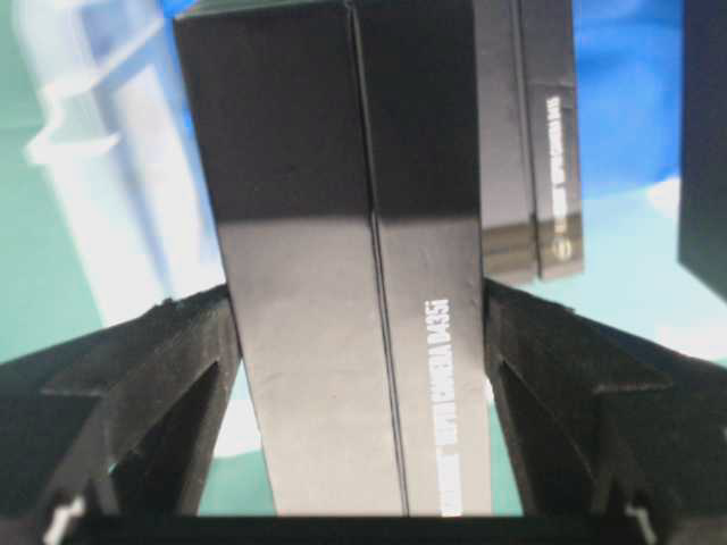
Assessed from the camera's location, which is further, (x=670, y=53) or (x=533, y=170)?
(x=670, y=53)

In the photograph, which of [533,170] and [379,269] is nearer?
[379,269]

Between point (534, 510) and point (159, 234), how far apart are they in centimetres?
18.8

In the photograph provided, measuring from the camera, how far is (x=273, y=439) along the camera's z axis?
0.536 ft

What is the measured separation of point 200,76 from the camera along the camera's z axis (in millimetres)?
128

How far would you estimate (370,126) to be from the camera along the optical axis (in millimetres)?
133

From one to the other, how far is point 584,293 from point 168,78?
0.918 ft

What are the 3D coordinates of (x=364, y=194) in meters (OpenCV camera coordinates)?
(0.002, -0.014, 0.139)

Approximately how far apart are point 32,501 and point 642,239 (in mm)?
419

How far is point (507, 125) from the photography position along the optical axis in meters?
0.30

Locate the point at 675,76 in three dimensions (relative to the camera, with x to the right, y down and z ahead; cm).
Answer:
(18.0, -10.6, 40.0)

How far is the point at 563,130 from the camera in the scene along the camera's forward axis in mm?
310

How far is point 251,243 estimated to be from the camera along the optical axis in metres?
0.14

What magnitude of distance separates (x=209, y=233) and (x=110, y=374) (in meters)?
0.25

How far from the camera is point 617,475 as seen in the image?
0.296ft

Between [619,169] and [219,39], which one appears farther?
[619,169]

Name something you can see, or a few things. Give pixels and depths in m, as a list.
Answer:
- black box [340,169]: 0.137 m

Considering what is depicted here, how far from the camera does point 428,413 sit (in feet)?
0.53
